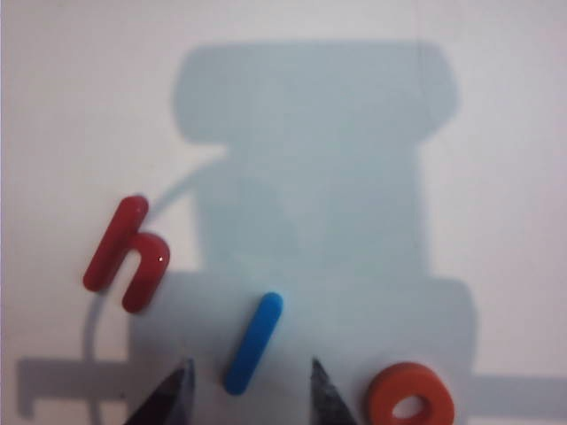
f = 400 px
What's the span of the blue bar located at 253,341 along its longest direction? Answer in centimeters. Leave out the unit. 3.4
